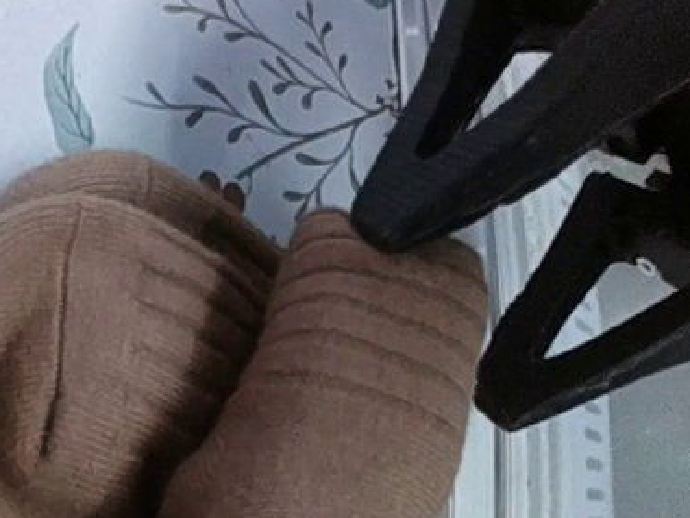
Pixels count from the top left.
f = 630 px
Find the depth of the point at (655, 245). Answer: roughly 5.4 inches
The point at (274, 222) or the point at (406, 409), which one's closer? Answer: the point at (406, 409)
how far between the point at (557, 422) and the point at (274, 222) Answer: roughly 5.0 inches
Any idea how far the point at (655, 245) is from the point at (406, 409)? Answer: roughly 3.4 inches
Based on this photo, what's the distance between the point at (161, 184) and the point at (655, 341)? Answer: roughly 3.9 inches
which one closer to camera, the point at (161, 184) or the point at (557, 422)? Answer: the point at (161, 184)
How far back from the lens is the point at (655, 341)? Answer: roughly 4.6 inches
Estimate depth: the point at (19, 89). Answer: roughly 4.0 inches
